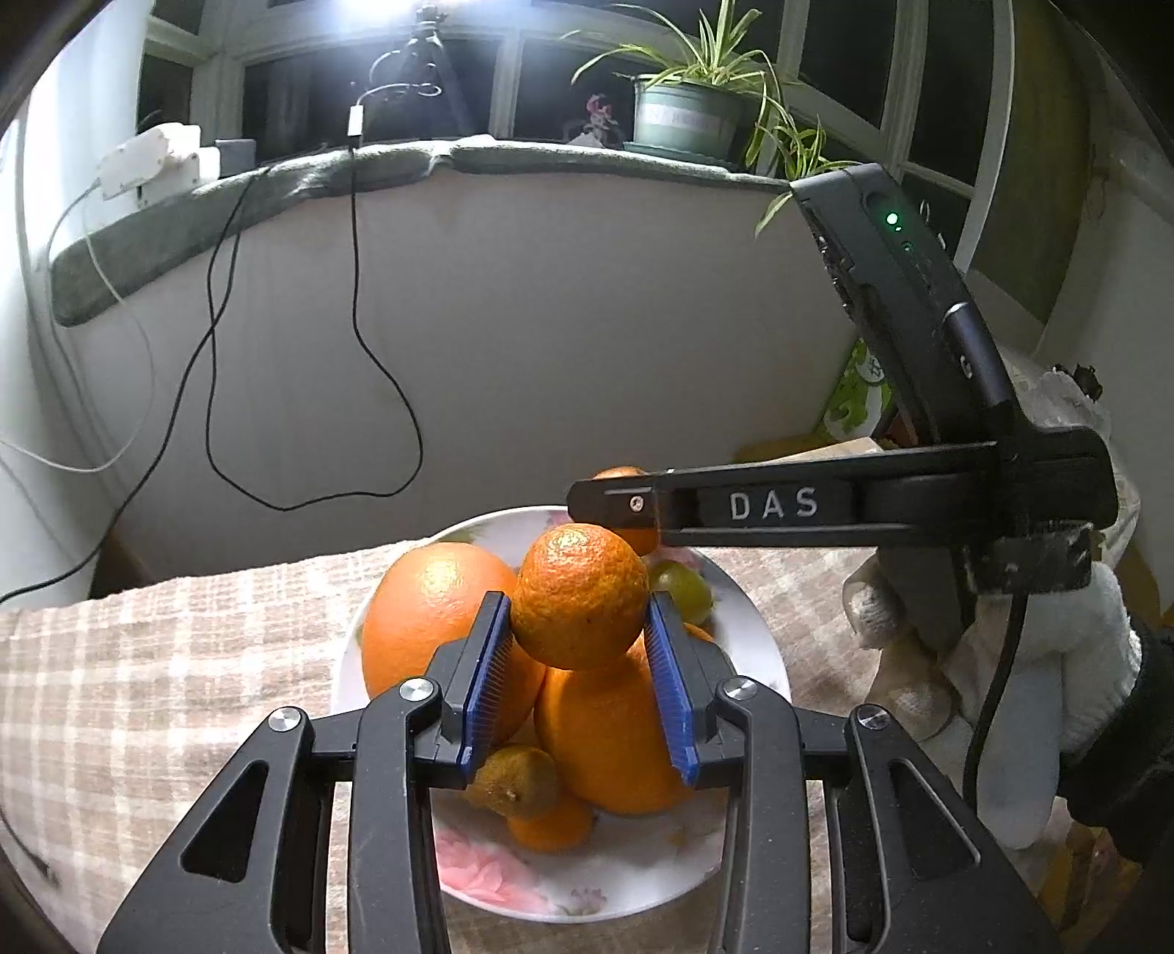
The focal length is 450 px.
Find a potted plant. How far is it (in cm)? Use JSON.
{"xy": [687, 111], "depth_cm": 38.2}
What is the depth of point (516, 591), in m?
0.112
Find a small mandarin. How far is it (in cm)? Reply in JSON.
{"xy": [580, 595], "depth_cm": 10.3}
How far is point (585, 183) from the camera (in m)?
0.370
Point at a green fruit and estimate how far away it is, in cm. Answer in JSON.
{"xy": [687, 591], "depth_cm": 17.7}
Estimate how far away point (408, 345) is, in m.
0.417
